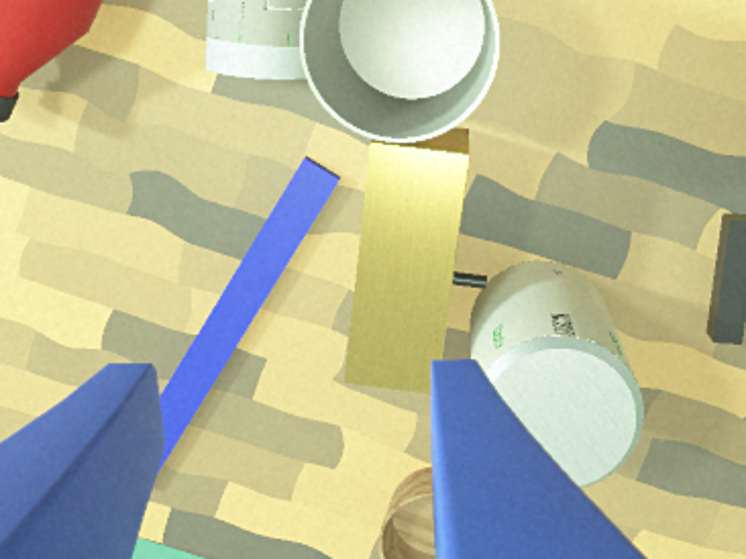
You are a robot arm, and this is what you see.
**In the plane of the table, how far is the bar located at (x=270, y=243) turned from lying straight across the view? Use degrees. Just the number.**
59

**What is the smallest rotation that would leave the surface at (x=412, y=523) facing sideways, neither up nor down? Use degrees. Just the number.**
90

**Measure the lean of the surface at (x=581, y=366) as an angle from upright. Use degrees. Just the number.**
90

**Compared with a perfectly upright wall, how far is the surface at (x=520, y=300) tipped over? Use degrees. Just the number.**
0

